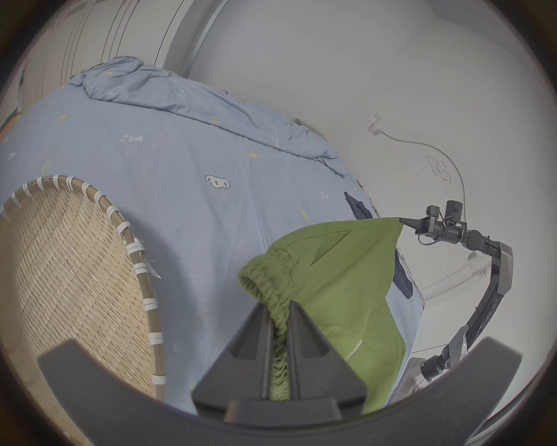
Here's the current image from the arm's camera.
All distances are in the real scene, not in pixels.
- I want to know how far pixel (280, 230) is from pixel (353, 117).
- 1.605m
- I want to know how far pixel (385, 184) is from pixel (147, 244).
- 1.282m
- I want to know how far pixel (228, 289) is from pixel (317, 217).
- 0.322m
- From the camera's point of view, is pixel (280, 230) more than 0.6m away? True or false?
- false
